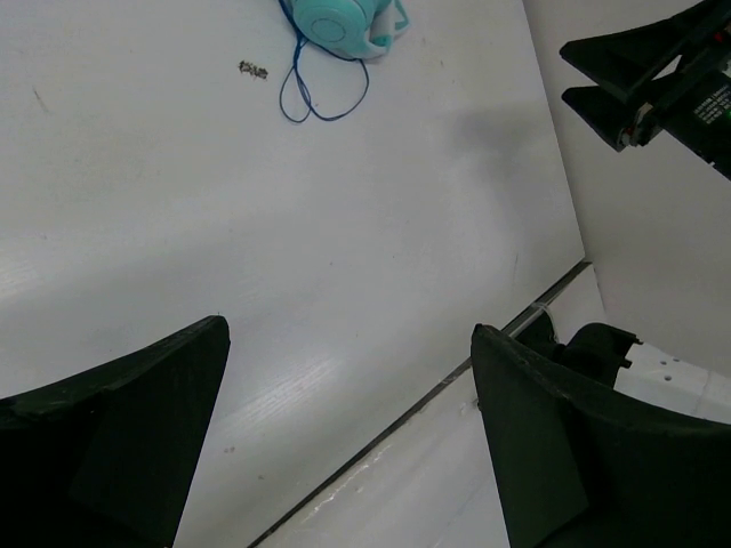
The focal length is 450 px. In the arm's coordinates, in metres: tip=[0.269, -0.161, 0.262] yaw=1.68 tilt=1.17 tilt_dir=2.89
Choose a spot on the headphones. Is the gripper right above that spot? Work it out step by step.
Headphones: at (359, 29)
Going straight down, the gripper lands at: (150, 337)
Error right in the picture ~ 0.143 m
Error up in the picture ~ 0.289 m
Picture right, in the arm's axes = (cos(yaw), sin(yaw)) = (cos(1.68), sin(1.68)) = (-0.109, 0.994)
Picture up, in the arm's axes = (-sin(yaw), cos(yaw)) = (-0.994, -0.109)
Move = error right * picture right + error up * picture up = 0.143 * (-0.109, 0.994) + 0.289 * (-0.994, -0.109) = (-0.303, 0.111) m
Target = tip + move = (0.269, -0.161) + (-0.303, 0.111) = (-0.034, -0.050) m
Length of the move = sqrt((-0.303)**2 + 0.111**2) = 0.323 m
Lined up (within 0.02 m)? 0.323 >= 0.02, so no
